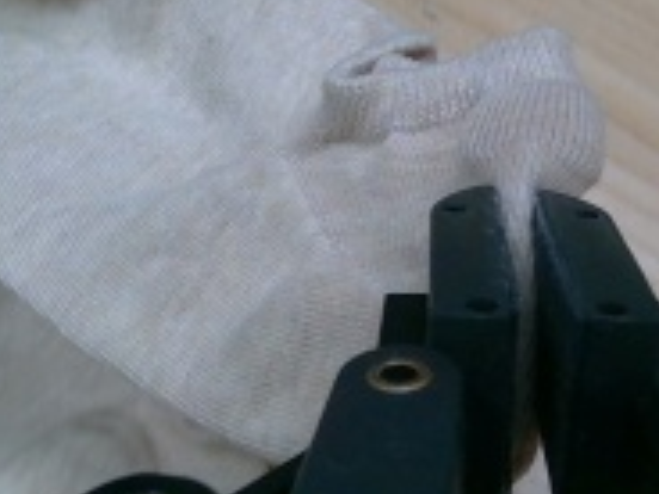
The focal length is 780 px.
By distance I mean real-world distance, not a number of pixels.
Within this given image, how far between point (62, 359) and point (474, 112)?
0.107 meters

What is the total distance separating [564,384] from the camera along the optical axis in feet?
0.250

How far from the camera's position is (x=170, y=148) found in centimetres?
13.0

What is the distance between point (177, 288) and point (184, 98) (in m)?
0.045

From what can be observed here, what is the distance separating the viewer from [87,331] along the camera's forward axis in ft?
0.355

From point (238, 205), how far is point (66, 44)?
0.065m

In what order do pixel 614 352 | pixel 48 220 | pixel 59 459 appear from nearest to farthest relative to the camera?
pixel 614 352 < pixel 48 220 < pixel 59 459

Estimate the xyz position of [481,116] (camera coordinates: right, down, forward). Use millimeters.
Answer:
(21, -18, 106)

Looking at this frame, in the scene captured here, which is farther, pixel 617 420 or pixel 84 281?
pixel 84 281

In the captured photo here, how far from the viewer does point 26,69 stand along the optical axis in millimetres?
151

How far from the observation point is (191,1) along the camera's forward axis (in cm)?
14.5

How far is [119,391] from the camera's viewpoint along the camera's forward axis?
165 mm

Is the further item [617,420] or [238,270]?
[238,270]

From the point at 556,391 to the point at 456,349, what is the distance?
0.013m

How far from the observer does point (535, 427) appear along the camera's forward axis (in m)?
0.087

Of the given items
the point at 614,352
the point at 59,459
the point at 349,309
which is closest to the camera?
the point at 614,352

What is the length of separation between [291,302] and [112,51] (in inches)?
3.02

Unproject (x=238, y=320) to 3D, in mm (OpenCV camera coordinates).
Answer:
(-11, 9, 102)

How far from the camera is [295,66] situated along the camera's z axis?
12.7 cm

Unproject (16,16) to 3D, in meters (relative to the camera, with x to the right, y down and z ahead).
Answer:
(-0.060, -0.045, 0.160)

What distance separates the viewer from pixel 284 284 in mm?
103
